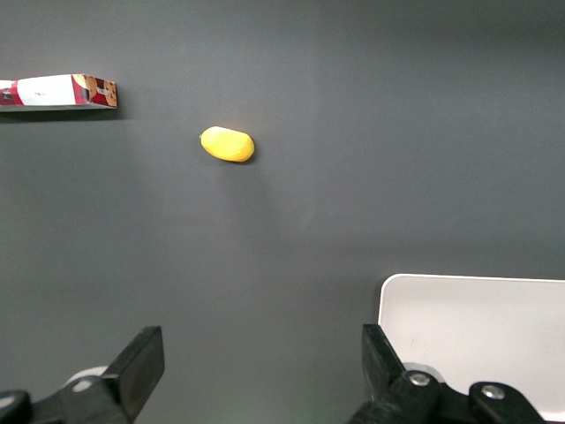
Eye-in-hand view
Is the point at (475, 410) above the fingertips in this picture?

no

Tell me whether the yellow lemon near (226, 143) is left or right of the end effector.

left

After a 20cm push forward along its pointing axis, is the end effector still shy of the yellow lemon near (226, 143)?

yes

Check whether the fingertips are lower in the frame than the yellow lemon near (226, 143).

yes

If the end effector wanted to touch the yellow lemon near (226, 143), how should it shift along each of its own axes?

left: 7.8cm, up: 10.3cm, forward: 39.7cm

